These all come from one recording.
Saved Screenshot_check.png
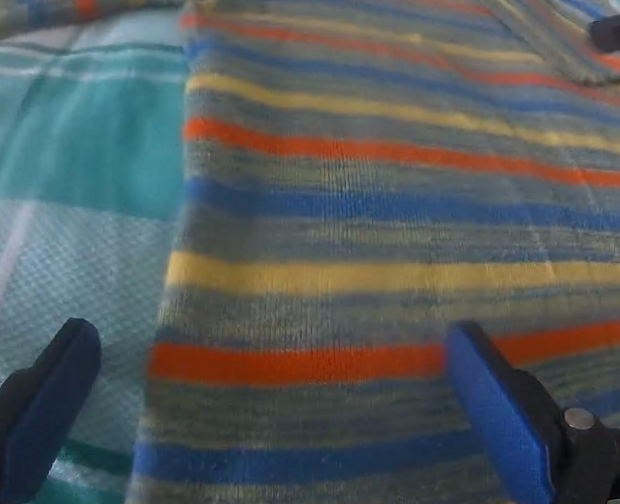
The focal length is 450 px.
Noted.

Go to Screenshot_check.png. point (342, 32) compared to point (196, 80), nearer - point (196, 80)
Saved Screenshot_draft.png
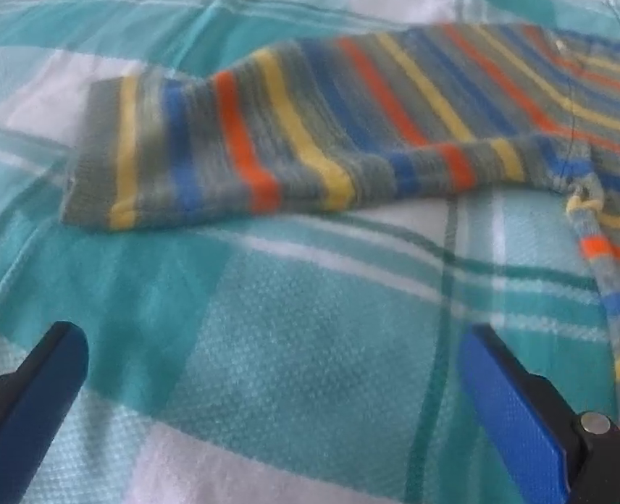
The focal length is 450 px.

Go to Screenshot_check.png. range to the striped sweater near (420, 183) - 6 inches
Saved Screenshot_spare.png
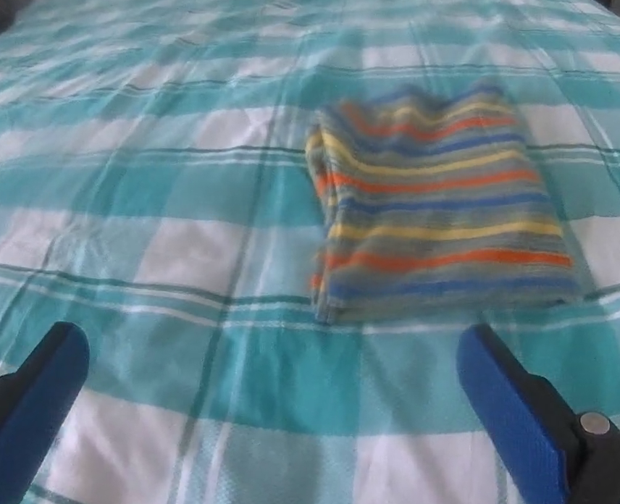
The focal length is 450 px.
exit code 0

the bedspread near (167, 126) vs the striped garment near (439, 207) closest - the striped garment
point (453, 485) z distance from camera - 8 inches
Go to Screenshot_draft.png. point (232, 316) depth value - 6 inches
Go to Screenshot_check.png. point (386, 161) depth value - 6 inches
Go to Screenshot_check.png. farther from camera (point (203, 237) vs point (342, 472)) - point (203, 237)
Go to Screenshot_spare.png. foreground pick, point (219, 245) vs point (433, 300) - point (433, 300)
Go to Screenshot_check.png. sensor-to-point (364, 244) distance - 6 inches
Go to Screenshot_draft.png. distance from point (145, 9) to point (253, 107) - 6 inches
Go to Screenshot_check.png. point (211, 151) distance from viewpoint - 6 inches
